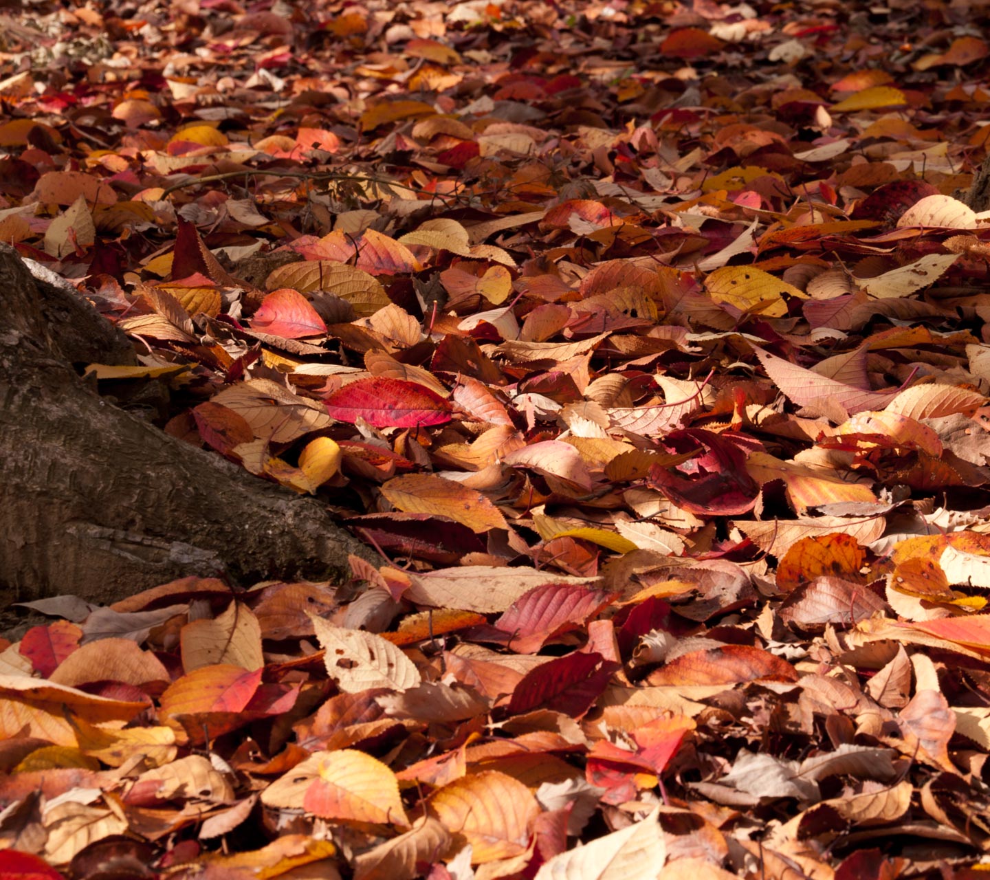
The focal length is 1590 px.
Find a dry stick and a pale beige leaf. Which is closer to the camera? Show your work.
Dry stick: pixel (288, 174), depth ≈ 144.9 cm
Pale beige leaf: pixel (482, 587), depth ≈ 94.1 cm
Comparison: 94.1 < 144.9
Closer to the camera: pale beige leaf
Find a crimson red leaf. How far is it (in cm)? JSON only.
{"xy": [388, 404], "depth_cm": 107.4}
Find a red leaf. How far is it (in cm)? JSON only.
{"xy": [724, 666], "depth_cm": 88.2}
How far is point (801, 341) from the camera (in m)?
1.206
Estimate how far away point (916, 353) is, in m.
1.188
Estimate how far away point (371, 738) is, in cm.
83.1
